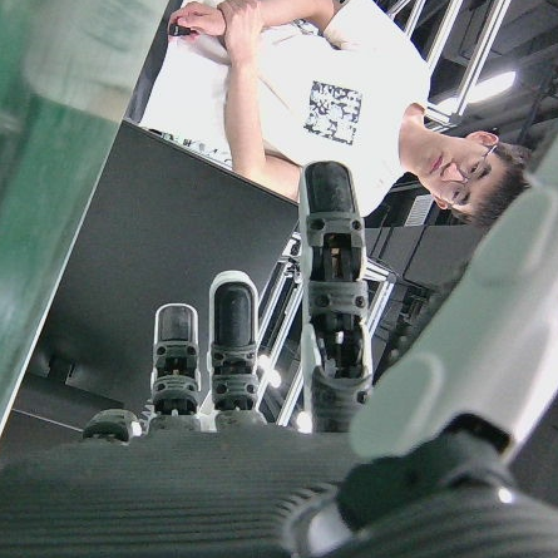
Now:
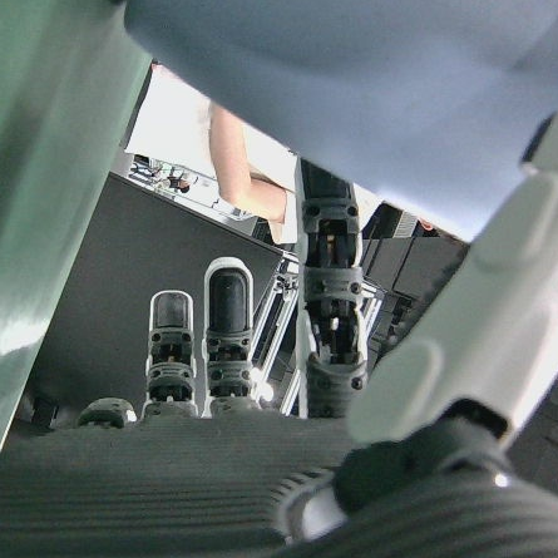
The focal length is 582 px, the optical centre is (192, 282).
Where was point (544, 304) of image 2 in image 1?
moved
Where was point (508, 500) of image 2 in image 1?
on the gripper
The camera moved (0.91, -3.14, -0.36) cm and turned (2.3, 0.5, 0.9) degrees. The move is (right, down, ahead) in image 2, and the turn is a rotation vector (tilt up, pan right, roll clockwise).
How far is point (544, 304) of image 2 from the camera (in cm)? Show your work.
In image 1: it moved, so can't triangulate
Depth by eye ≈ 7.2 cm
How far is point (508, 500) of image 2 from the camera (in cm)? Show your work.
In image 1: it moves with the camera, so can't triangulate
Depth by eye ≈ 6.2 cm
